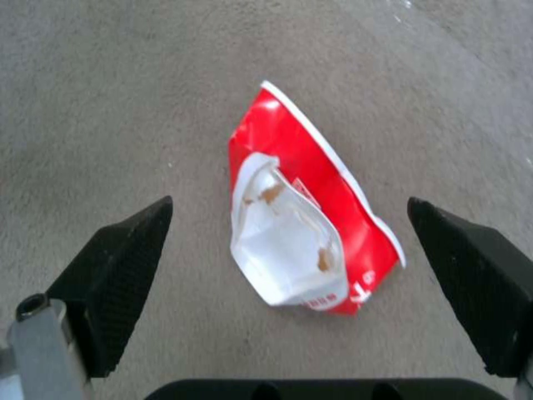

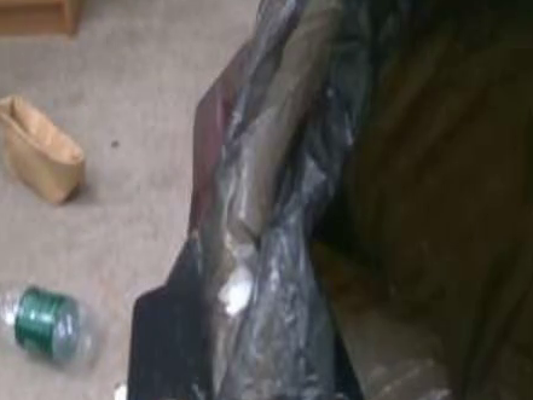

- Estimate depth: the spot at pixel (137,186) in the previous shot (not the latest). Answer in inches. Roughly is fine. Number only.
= 9
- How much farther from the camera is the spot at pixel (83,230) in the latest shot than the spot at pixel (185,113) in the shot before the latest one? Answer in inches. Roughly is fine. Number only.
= 22
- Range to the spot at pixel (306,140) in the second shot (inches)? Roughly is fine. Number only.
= 5
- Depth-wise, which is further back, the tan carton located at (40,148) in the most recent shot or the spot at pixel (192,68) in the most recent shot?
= spot at pixel (192,68) in the most recent shot
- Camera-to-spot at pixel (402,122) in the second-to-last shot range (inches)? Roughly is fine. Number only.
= 10
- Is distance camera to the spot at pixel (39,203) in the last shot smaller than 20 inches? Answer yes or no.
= no
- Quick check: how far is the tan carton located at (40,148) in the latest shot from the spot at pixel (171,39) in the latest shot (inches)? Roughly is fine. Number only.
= 16
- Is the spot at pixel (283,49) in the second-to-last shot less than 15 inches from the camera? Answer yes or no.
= yes
